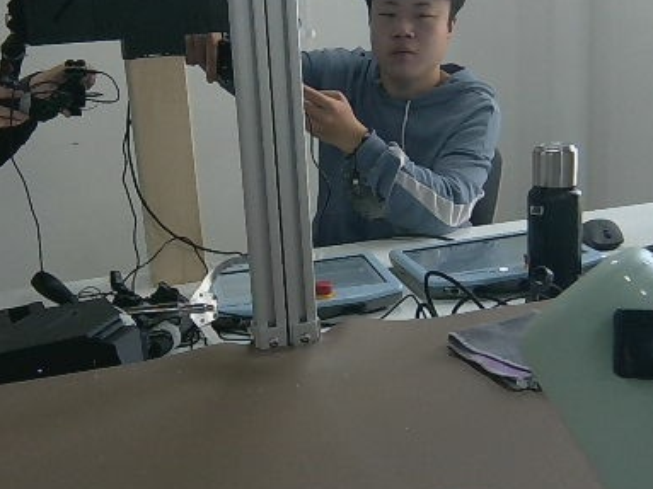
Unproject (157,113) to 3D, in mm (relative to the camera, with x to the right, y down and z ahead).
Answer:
(-286, -223, 1323)

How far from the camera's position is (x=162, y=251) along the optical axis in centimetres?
136.8

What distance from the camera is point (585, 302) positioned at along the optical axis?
272mm

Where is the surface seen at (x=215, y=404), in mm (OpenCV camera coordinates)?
(-98, 142, 701)

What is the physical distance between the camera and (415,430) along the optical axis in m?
0.642

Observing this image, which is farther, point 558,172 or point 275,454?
point 558,172

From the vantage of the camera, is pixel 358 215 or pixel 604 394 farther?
pixel 358 215

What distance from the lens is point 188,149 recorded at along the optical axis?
1.350 m

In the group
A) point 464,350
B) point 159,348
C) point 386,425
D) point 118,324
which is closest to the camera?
point 386,425

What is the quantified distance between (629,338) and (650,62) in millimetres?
2476

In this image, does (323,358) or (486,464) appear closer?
(486,464)

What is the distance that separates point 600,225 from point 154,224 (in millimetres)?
809

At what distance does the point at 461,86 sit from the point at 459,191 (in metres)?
0.245

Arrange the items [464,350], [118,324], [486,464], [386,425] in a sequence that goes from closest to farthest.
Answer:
[486,464] < [386,425] < [464,350] < [118,324]

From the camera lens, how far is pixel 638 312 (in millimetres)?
254

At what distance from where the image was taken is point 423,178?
1501 mm

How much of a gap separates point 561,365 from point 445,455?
349mm

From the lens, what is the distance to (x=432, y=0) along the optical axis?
1492 mm

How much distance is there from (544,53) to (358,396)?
239.7 centimetres

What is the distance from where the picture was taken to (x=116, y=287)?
3.784ft

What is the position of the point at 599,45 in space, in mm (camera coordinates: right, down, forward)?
(886, -651, 2639)

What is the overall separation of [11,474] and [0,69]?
89.7cm

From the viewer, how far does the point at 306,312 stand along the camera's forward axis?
81.2cm
